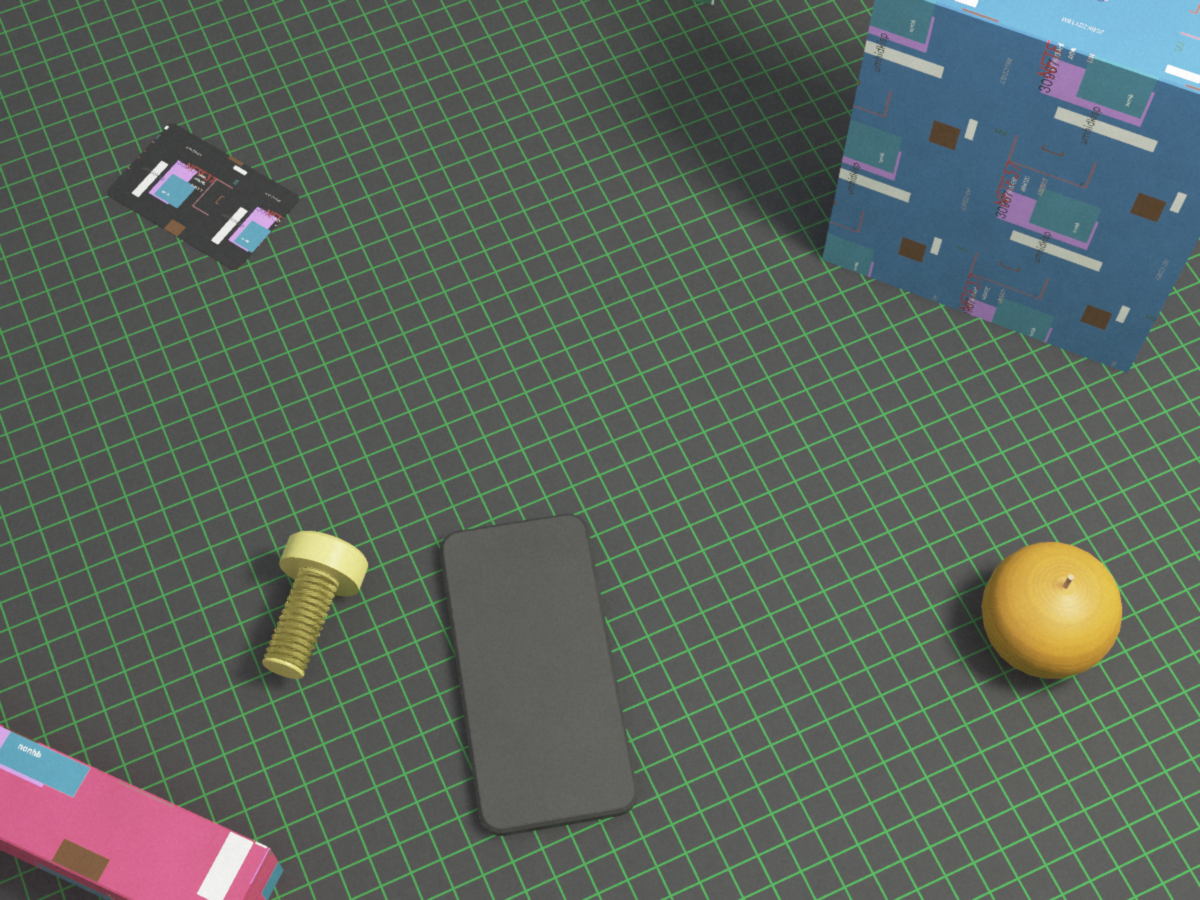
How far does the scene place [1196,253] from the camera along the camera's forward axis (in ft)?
3.078

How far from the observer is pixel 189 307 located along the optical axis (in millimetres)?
923

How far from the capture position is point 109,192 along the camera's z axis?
37.50 inches

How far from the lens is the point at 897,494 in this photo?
878 mm

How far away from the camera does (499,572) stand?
2.790ft

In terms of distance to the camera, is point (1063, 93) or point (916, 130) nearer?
point (1063, 93)

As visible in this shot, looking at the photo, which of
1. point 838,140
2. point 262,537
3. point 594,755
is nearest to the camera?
point 594,755

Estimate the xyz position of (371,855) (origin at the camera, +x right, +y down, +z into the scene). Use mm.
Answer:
(-99, 175, 800)

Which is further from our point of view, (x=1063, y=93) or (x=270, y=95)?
(x=270, y=95)

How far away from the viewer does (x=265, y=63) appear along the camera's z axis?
99.1 cm

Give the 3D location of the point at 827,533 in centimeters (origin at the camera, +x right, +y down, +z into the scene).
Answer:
(10.7, 3.9, 86.9)

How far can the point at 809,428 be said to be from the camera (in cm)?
89.3

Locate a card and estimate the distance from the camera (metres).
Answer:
[203, 196], 0.952 metres

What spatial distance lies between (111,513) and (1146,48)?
0.504 metres

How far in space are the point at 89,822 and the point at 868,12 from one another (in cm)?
58.2

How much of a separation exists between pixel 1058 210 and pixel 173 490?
16.85 inches

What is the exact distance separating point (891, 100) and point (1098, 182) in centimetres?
9.5

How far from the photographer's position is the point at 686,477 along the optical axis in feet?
2.892
